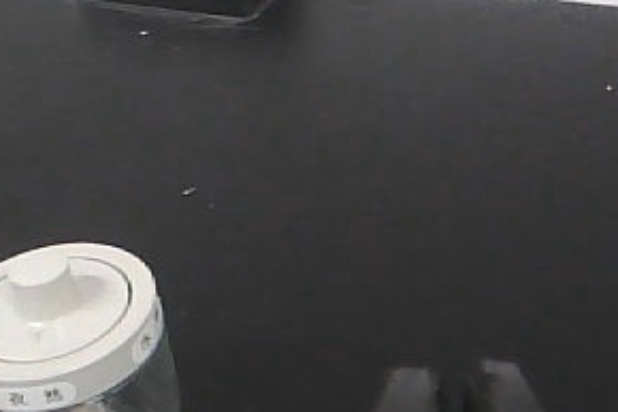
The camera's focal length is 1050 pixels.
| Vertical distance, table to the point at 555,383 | 0 cm |
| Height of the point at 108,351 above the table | 8 cm |
